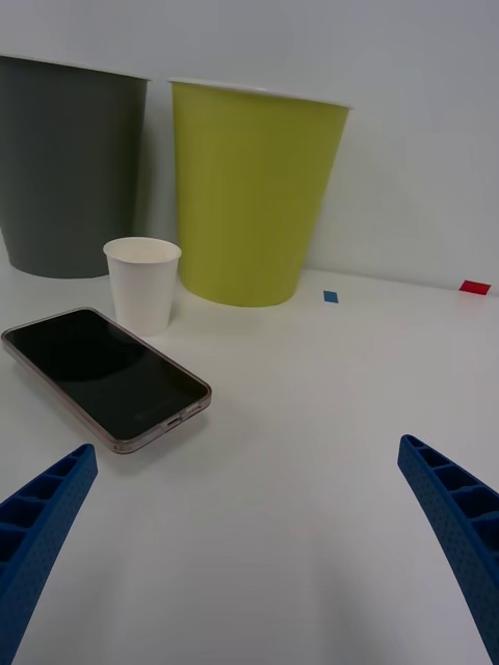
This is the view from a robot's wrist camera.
<question>The surface at (309, 107) is how far from the camera? Answer in centimetres. Answer in JSON.</question>
<answer>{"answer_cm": 37.9}</answer>
<question>Along the viewing direction, how far away is the desk at (312, 435)? Answer in centimetres. Answer in JSON.</question>
<answer>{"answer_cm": 31.3}</answer>
<question>How distant is the surface at (445, 251) from the surface at (67, 184)? Answer in centimetres. Answer in JSON.</question>
<answer>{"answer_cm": 53.6}</answer>
<question>At what distance from the camera does the surface at (445, 251) appear? Answer in centimetres. Answer in JSON.</question>
<answer>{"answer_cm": 62.6}</answer>
<question>Does the camera see the surface at (159, 69) from a shorter distance than the surface at (292, 584)? Answer in JSON.</question>
<answer>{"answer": false}</answer>
